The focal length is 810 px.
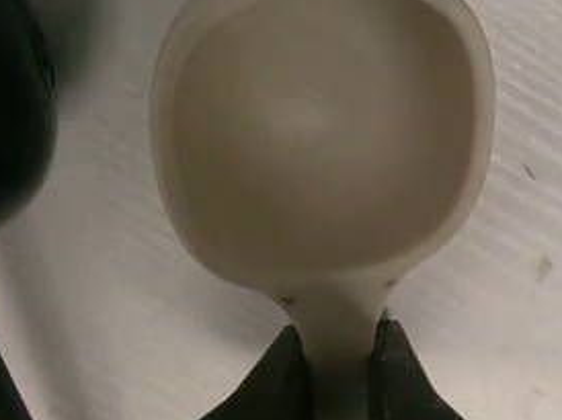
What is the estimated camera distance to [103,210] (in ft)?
0.477

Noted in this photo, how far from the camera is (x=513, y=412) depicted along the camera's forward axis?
6.13 inches

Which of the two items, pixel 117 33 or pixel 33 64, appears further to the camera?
pixel 117 33

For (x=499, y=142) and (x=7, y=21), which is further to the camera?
(x=499, y=142)

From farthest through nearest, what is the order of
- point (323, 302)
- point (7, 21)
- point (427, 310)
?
point (427, 310)
point (323, 302)
point (7, 21)

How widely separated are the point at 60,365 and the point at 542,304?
0.302 feet

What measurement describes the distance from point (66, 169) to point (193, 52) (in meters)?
0.040

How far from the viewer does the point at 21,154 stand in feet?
0.346

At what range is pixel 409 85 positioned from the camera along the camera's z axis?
4.73 inches

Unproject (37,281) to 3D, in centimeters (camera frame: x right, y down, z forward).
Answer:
(-4.4, 1.3, 15.2)

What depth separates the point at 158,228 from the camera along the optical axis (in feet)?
0.479

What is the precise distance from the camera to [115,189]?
0.143 m

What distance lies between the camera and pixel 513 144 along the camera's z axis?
0.133m

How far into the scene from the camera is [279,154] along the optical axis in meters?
0.122

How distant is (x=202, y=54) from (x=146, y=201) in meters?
0.037

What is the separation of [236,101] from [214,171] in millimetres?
11

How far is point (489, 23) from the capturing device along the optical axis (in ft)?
0.413

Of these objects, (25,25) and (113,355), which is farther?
(113,355)

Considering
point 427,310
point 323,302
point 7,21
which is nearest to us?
point 7,21

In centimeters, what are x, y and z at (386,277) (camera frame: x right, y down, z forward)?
(1.6, 1.0, 12.4)

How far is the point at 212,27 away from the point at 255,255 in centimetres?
3.3

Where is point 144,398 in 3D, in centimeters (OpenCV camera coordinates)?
(-2.6, 3.7, 16.1)
